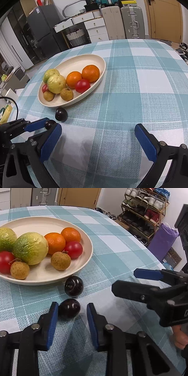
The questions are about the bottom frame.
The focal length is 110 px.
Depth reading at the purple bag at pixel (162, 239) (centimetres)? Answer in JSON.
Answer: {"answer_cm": 132.3}
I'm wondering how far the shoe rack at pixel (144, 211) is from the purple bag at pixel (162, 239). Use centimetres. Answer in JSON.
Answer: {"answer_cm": 56.9}
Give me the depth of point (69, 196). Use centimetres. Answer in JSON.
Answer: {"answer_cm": 203.6}
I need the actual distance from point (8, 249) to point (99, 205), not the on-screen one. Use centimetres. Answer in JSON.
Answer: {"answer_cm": 322.0}
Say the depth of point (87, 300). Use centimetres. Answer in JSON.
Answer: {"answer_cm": 17.7}
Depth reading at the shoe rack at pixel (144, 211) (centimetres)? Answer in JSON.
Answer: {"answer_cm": 142.1}
